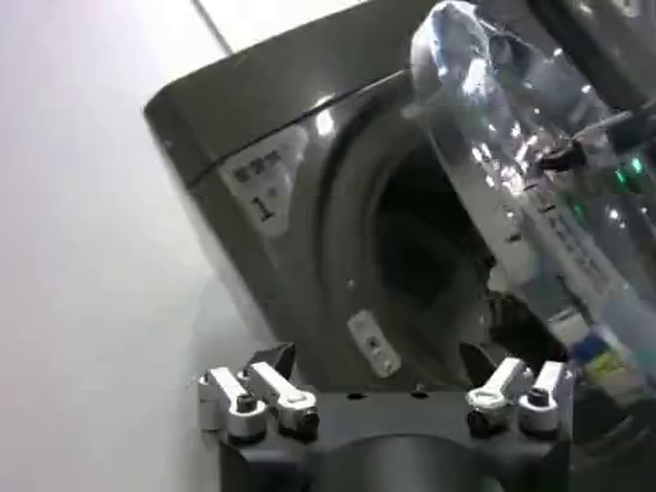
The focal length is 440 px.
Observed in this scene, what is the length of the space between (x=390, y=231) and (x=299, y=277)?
5.84 inches

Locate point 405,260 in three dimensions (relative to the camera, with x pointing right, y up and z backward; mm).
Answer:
(108, -20, -607)

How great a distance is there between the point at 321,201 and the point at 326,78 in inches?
7.39

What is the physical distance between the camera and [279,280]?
55.9 centimetres

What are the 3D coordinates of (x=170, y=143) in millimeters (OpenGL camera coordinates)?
(-211, 137, -612)

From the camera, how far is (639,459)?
1.610 feet

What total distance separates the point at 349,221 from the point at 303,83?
0.211 meters

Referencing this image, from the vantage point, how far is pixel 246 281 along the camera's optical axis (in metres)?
0.568

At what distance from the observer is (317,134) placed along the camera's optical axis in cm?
61.3

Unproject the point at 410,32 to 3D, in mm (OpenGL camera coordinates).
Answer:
(129, 330, -676)

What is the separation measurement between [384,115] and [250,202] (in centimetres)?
23.0

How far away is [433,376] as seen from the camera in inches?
21.30

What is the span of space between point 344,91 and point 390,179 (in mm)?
143

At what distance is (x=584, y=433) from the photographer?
50.1cm

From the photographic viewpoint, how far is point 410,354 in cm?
55.1

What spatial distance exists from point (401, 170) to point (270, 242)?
216 millimetres

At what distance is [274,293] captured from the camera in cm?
55.7

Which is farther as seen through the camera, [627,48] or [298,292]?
[627,48]

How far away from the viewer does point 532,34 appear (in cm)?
75.9
